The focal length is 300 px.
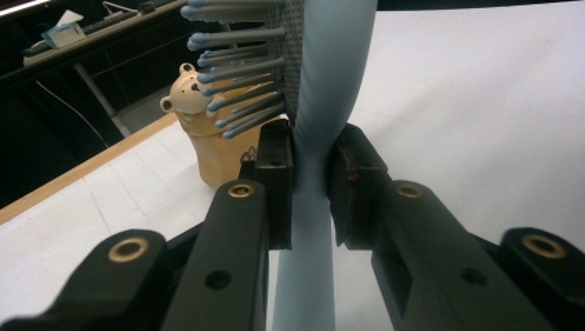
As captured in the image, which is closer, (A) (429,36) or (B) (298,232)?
(B) (298,232)

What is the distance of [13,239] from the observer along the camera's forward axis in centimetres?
29.2

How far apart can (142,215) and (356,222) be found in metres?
0.23

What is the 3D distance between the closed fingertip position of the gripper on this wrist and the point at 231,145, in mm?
121

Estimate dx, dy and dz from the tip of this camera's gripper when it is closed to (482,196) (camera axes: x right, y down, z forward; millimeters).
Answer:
(110, 23, 73)

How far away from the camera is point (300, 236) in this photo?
10.5cm

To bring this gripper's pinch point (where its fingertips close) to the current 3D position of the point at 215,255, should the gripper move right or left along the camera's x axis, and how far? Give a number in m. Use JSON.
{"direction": "left", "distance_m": 0.020}

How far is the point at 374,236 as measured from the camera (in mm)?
86

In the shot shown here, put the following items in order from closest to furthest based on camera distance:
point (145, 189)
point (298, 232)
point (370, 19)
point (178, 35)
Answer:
point (370, 19)
point (298, 232)
point (145, 189)
point (178, 35)

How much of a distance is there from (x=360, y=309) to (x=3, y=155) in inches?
70.52

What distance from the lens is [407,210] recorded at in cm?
7.1

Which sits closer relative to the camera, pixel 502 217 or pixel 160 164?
pixel 502 217

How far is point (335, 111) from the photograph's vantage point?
0.09 meters

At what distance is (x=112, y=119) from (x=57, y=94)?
23.2 cm

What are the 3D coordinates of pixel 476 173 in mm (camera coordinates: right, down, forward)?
(121, 5, 196)

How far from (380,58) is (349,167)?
335 mm

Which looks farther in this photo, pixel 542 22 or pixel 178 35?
pixel 178 35

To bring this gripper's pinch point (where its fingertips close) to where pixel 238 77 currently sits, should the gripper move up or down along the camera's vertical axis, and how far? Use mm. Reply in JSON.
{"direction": "up", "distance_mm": 28}

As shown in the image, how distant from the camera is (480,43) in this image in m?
0.33

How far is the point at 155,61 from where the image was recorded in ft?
5.15

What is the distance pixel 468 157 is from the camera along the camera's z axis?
20.8 centimetres

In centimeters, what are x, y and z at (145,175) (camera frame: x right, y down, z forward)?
(-15.6, 1.0, 31.6)

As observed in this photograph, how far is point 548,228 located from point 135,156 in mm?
384

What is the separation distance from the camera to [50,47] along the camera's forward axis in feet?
3.48

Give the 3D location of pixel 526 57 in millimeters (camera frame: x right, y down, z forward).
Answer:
(223, -104, 284)

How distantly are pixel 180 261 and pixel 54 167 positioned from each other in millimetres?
1687

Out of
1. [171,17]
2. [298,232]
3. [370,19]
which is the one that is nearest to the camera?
[370,19]
